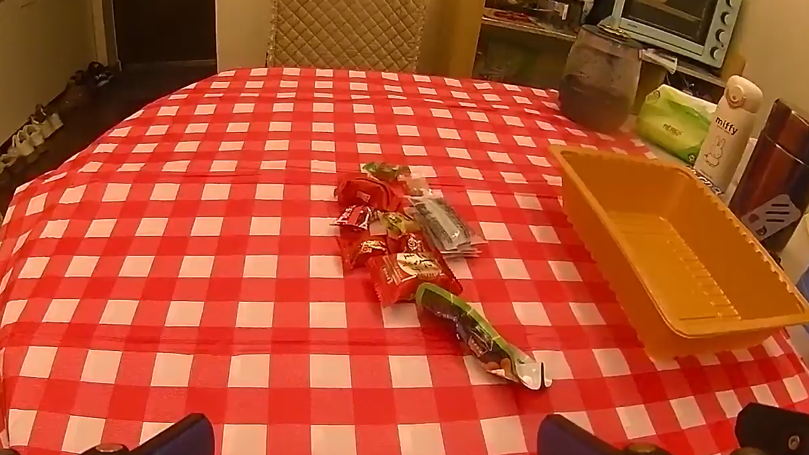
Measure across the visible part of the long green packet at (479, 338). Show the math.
Real size ≈ 11.2 cm
Opposite edges: (418, 287), (541, 389)
Size in pixels = √((541 − 418)² + (389 − 287)²) = 160 px
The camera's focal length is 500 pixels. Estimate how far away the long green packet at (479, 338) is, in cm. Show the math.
Distance = focal length × real size / size in pixels = 500 × 11.2 / 160 = 35.0 cm
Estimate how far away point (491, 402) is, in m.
0.328
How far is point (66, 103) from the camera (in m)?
2.232
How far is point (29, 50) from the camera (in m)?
1.860
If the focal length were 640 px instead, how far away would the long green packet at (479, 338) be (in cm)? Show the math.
Distance = focal length × real size / size in pixels = 640 × 11.2 / 160 = 44.8 cm
